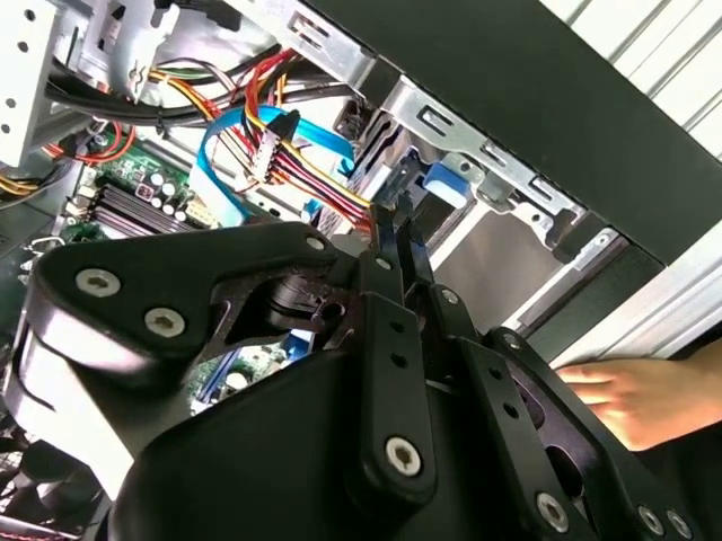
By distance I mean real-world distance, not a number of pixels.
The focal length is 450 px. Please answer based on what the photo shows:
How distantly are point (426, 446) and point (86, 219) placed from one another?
328 mm

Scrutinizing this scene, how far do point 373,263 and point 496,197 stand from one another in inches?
3.30

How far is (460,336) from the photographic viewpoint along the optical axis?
0.111 meters

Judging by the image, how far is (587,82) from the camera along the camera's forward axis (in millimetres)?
134

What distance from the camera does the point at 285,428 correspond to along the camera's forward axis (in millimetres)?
68

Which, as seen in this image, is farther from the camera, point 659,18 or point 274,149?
point 659,18

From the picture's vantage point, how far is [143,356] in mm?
65

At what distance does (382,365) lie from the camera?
0.262ft

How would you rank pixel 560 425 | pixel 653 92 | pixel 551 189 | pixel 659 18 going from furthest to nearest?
pixel 653 92 > pixel 659 18 > pixel 551 189 > pixel 560 425

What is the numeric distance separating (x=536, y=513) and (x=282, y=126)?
0.423 feet

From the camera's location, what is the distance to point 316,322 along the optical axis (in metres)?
0.114

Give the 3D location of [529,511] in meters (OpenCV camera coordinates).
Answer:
(0.025, 0.036, 0.065)

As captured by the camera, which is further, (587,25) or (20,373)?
(587,25)

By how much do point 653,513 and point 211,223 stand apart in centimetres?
30.7

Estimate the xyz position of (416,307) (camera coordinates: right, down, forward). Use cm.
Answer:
(1.7, 1.1, 13.0)

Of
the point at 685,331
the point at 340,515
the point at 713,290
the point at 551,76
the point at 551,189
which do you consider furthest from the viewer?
the point at 685,331

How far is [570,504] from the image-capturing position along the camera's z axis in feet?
0.231

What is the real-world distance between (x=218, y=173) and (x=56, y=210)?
133 mm

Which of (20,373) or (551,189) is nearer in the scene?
(20,373)

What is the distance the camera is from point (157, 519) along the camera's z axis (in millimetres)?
50

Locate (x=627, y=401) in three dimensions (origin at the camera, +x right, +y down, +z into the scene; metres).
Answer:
(0.242, 0.120, 0.398)

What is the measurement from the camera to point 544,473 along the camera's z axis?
0.074 metres

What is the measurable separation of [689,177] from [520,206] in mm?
55
